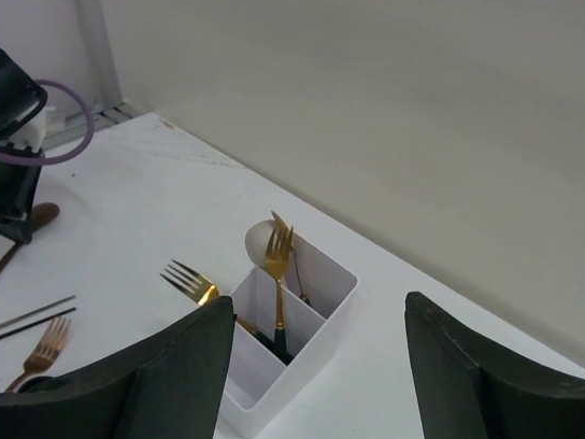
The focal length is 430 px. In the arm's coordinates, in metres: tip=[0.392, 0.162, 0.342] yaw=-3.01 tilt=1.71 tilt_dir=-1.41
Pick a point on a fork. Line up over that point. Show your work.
Fork: pixel (51, 343)
Spot straight below the gripper: below the picture
Offset right in the picture ≈ -0.251 m
Offset up in the picture ≈ 0.168 m
Picture right, in the arm's axes = (cos(yaw), sin(yaw)) = (cos(-3.01), sin(-3.01)) = (-0.991, -0.131)
Picture up, in the arm's axes = (-sin(yaw), cos(yaw)) = (0.131, -0.991)
Move = offset right × picture right + offset up × picture up = -0.251 × (-0.991, -0.131) + 0.168 × (0.131, -0.991) = (0.271, -0.134) m
Target = tip + move = (0.392, 0.162) + (0.271, -0.134) = (0.663, 0.028) m
Length of the move = √(0.271² + (-0.134)²) = 0.302 m
Lined up to begin with (within 0.02 m)? 0.302 ≥ 0.02, so no
